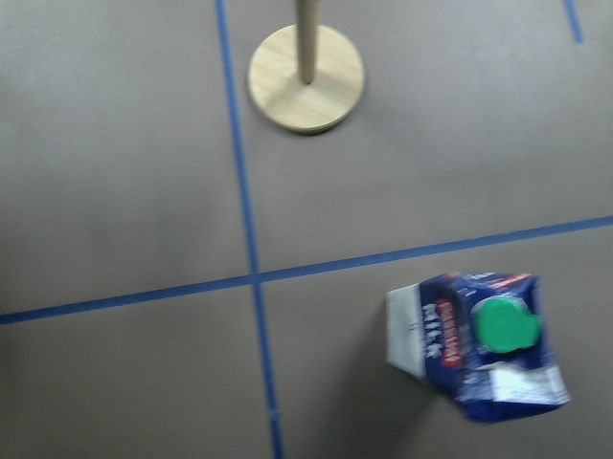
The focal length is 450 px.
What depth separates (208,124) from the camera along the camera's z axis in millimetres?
489

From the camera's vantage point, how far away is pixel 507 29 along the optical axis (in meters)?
0.51

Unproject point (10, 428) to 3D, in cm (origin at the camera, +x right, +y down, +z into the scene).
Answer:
(-29.3, 19.5, 43.6)

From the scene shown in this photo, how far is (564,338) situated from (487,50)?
12.77 inches

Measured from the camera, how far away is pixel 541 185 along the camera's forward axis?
0.48 metres

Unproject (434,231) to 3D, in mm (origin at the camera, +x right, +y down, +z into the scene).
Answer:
(135, 0, 471)

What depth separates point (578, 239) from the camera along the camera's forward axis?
470 mm

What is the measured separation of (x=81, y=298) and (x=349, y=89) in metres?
0.36

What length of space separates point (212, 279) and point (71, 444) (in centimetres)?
20.9

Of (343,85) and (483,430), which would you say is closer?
(483,430)

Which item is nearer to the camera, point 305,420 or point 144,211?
point 305,420

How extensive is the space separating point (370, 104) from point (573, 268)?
0.907ft

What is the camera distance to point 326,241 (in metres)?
0.47

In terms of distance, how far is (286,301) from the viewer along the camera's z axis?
0.46 metres

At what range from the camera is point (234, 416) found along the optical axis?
1.442 ft

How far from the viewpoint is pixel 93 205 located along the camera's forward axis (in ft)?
1.55

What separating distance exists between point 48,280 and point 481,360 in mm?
420

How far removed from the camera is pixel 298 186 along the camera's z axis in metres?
0.48

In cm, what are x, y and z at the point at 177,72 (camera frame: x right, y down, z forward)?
(-14.5, -17.9, 49.9)

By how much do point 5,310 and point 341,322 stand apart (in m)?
0.34
